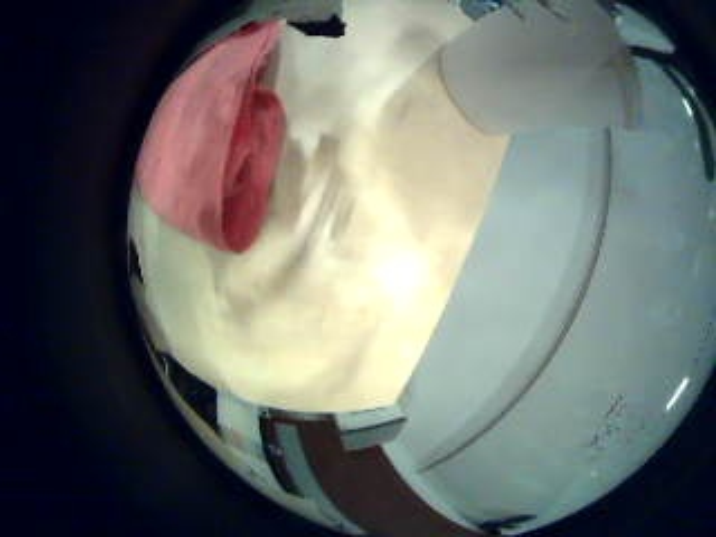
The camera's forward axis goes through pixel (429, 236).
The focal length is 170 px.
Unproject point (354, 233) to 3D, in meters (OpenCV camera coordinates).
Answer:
(-0.075, -0.003, 0.161)

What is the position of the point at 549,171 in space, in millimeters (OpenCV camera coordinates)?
(497, -271, 576)

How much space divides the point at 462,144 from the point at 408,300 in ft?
0.733

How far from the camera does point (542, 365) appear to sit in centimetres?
41.2

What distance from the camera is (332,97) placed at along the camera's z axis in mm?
113

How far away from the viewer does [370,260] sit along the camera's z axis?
17.6 cm

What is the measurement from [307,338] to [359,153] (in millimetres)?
215

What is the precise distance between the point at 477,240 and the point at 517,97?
665 millimetres

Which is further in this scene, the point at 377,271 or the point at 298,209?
the point at 377,271

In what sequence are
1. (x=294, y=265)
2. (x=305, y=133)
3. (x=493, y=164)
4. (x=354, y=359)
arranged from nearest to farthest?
1. (x=305, y=133)
2. (x=294, y=265)
3. (x=354, y=359)
4. (x=493, y=164)

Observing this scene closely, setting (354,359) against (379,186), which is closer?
(379,186)

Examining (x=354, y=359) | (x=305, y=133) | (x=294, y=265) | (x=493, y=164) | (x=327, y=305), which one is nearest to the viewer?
(x=305, y=133)

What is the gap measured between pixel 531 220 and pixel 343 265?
2.174 ft

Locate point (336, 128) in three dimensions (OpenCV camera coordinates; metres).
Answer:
(-0.086, -0.100, 0.126)

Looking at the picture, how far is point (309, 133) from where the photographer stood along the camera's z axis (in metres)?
0.114

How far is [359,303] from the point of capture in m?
0.179

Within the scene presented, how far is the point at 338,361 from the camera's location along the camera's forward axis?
178 mm

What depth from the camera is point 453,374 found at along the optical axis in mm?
638

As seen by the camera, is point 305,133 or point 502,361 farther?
point 502,361

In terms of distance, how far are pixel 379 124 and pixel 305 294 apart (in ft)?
0.622

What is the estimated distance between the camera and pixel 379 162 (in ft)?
0.514

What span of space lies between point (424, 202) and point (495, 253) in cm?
57.0

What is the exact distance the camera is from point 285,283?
0.129 m
